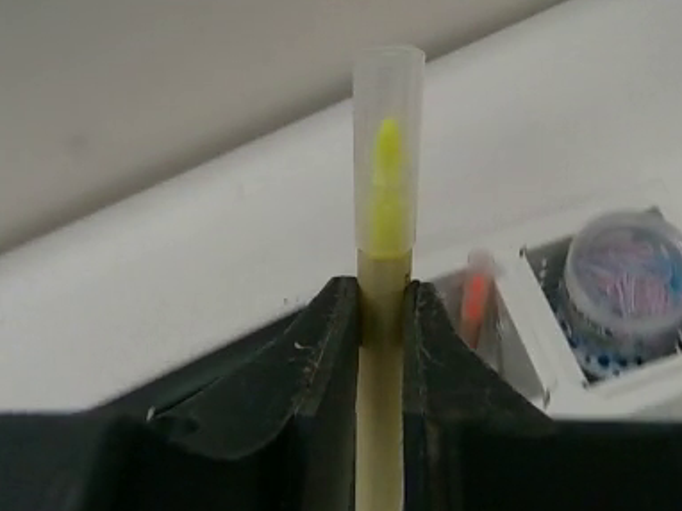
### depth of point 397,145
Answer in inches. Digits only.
5.1

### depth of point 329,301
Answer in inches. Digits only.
5.1

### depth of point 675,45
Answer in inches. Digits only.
22.0

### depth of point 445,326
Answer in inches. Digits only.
4.5

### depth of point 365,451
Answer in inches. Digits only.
6.2

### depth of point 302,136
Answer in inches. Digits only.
22.7

